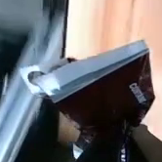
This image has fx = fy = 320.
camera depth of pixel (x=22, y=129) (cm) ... 24.2
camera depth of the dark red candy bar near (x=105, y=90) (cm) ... 9.2
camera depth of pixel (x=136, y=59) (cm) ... 9.1
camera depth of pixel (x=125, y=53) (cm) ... 9.0
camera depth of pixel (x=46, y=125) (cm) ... 28.0
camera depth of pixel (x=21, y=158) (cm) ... 24.8
